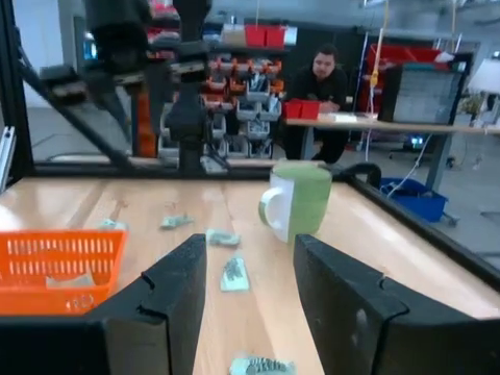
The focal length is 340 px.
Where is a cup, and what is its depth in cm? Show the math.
Pixel: (294, 201)
Edge pixels: (279, 239), (309, 163)
Apparent size = √((309 - 279)² + (239 - 163)²) = 82 px
Physical size ≈ 12.1 cm
Depth = focal length · physical size / apparent size = 340 · 12.1 / 82 = 50.2 cm
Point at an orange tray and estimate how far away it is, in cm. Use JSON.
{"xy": [91, 249], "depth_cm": 38.8}
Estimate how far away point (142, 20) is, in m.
0.336
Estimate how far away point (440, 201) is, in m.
2.455
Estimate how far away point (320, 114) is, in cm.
241.4
